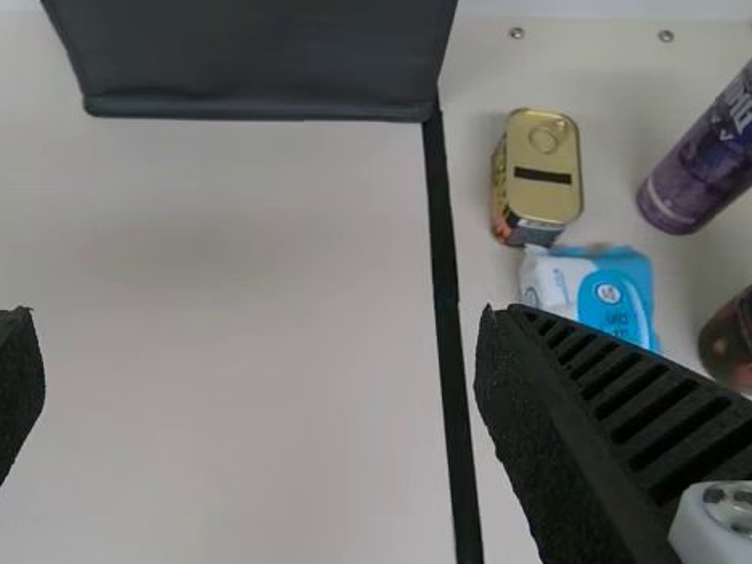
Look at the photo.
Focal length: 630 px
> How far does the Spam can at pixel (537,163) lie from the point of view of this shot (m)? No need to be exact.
Approximately 0.47 m.
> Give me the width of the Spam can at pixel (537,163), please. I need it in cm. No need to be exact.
Roughly 6 cm.
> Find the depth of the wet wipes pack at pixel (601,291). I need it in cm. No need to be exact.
Estimated at 42 cm.
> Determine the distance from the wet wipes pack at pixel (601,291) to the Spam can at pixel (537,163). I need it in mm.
111 mm
